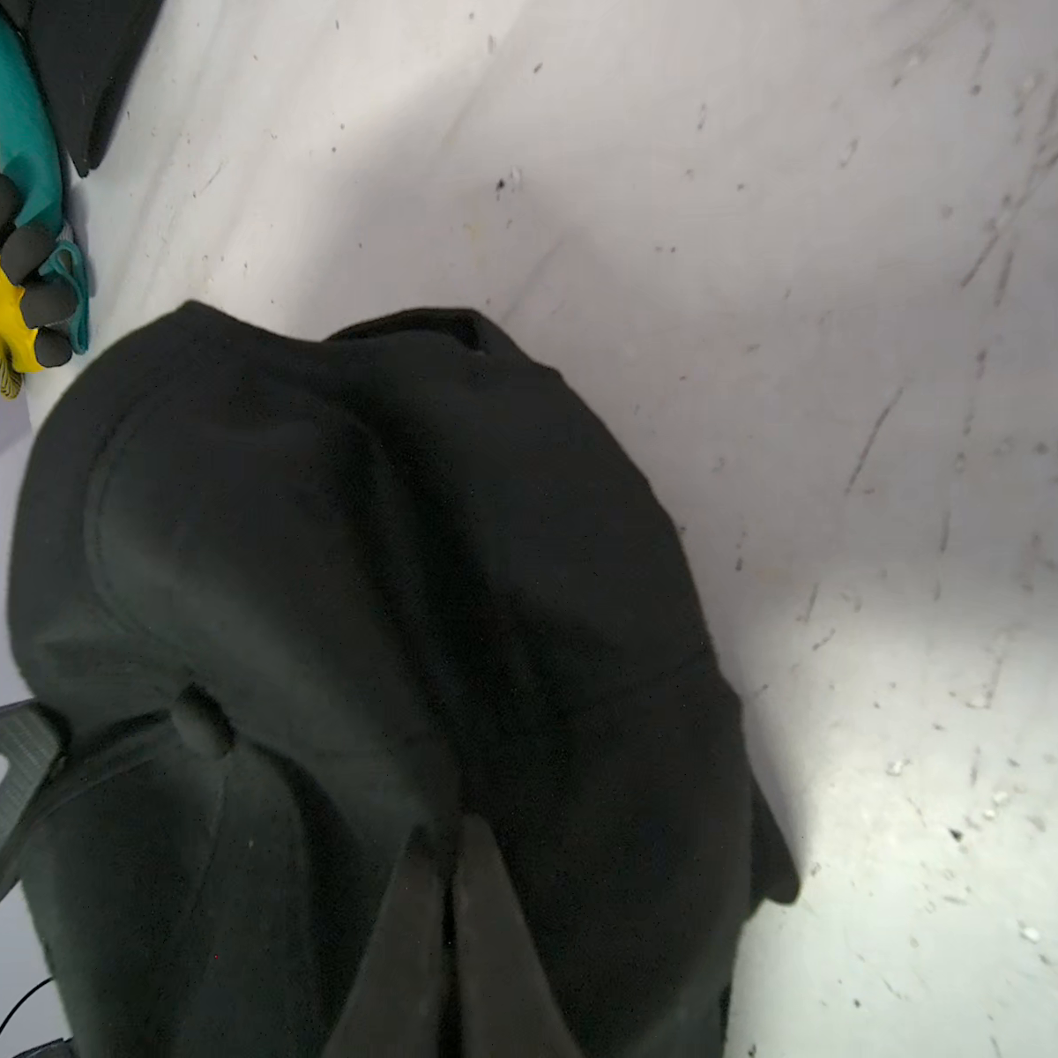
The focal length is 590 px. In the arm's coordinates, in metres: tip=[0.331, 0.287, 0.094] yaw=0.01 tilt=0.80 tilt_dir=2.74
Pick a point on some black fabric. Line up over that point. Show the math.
Black fabric: at (86, 38)
Where the gripper would land: (662, 688)
Offset right in the picture ~ -0.303 m
Offset up in the picture ~ 0.237 m
Picture right, in the arm's axes = (cos(yaw), sin(yaw)) = (cos(0.01), sin(0.01)) = (1.000, 0.010)
Picture up, in the arm's axes = (-sin(yaw), cos(yaw)) = (-0.010, 1.000)
Move = offset right * picture right + offset up * picture up = -0.303 * (1.000, 0.010) + 0.237 * (-0.010, 1.000) = (-0.305, 0.234) m
New position = tip + move = (0.331, 0.287) + (-0.305, 0.234) = (0.026, 0.521) m
Distance to move = sqrt((-0.305)**2 + 0.234**2) = 0.384 m
Already lined up (within 0.02 m)? 0.384 >= 0.02, so no
